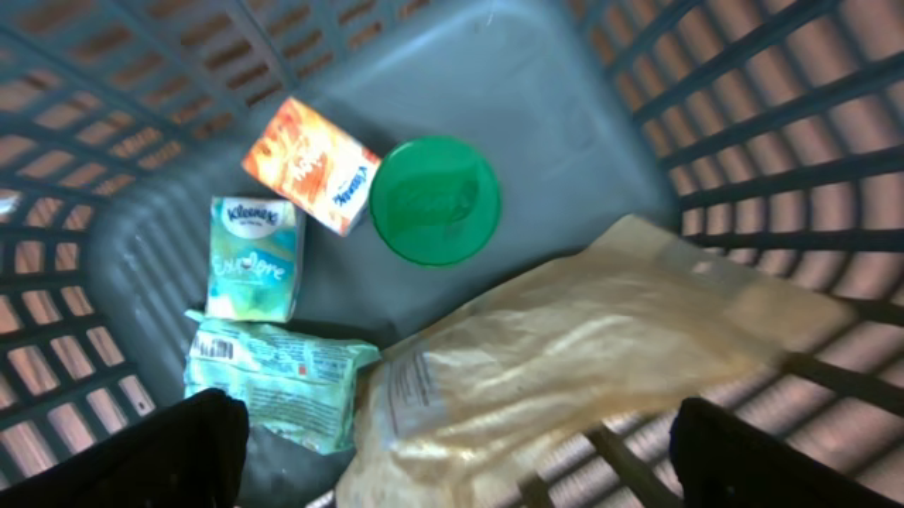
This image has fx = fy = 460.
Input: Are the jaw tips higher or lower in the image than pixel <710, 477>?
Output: Higher.
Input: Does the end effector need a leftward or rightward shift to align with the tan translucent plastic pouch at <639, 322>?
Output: right
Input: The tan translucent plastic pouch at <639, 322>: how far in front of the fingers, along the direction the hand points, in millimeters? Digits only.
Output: 105
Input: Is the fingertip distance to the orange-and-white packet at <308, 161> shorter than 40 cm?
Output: Yes.
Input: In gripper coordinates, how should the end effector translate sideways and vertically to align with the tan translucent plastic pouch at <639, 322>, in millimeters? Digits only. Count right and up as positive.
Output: 86, -49
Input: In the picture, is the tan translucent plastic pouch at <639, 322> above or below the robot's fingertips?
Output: Above.
